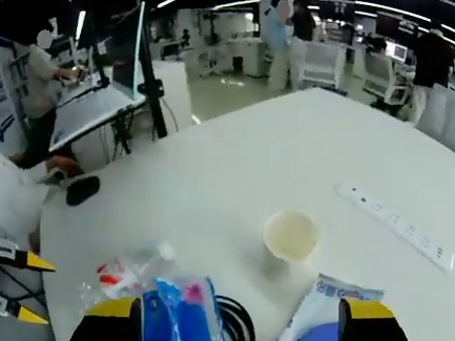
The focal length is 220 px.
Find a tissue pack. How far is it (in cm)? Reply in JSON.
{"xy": [181, 323], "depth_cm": 21.9}
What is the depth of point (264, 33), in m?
2.755
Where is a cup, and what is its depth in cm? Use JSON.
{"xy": [290, 237], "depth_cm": 25.5}
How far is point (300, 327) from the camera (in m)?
0.232
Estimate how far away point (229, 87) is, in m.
3.447
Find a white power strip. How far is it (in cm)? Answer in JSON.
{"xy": [396, 227], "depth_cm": 33.7}
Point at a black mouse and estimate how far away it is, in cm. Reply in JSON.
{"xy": [82, 189], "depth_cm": 43.6}
